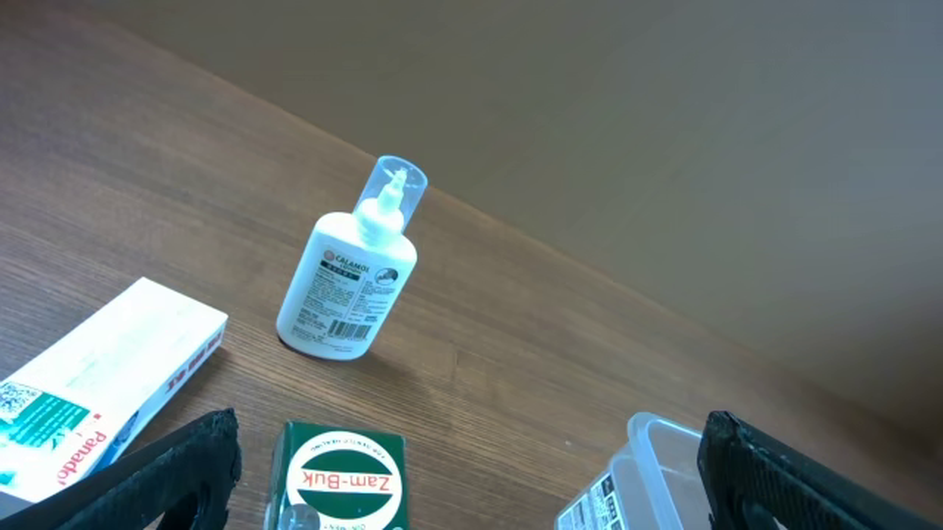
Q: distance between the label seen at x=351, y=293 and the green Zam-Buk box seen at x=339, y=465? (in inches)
3.8 in.
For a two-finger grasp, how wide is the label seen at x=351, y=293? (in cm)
4.9 cm.
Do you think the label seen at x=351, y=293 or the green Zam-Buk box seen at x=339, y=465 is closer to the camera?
The green Zam-Buk box.
